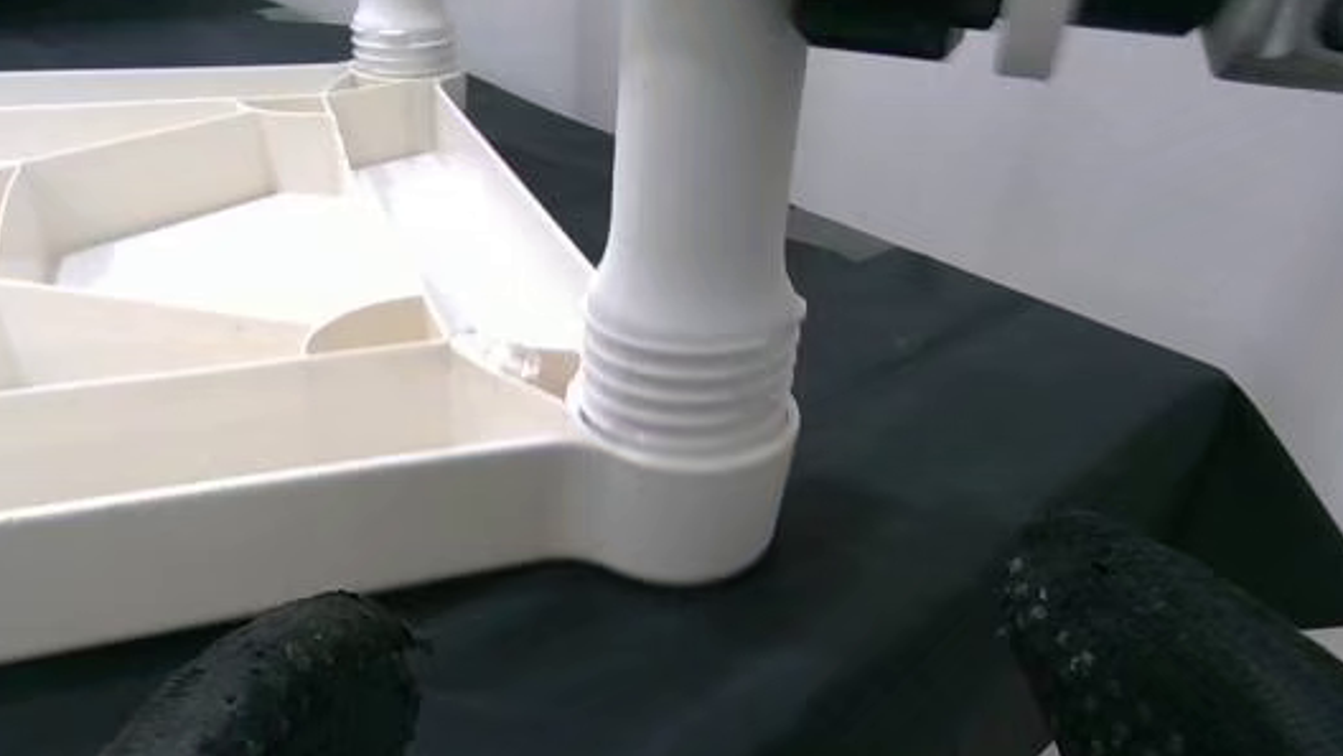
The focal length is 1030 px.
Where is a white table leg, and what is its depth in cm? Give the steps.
Position in the image: (403, 29)
Edges: (359, 2), (443, 2)
Span in the image = 443 - 359 = 84 px
Physical span ~ 4.4 cm
Distance from the camera = focal length * physical span / span in the image = 1030 * 4.4 / 84 = 54.0 cm
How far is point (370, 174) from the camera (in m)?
0.498
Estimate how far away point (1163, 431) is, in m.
0.384
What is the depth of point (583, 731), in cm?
23.5
